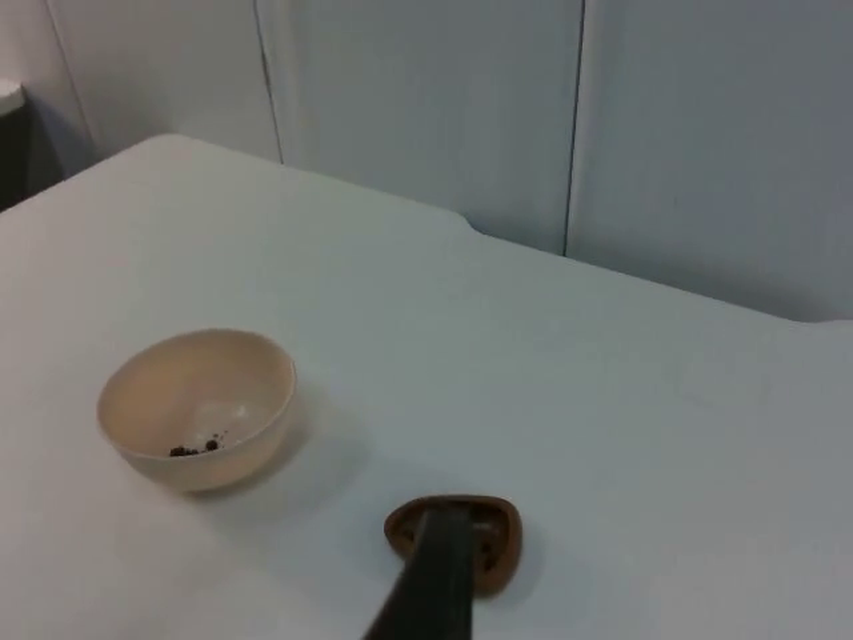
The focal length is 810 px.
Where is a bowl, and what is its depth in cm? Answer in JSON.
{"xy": [197, 407], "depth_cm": 66.6}
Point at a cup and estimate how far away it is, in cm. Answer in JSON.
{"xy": [500, 535], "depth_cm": 54.1}
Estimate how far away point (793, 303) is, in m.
0.77
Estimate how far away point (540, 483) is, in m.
0.61
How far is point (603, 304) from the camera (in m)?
0.79
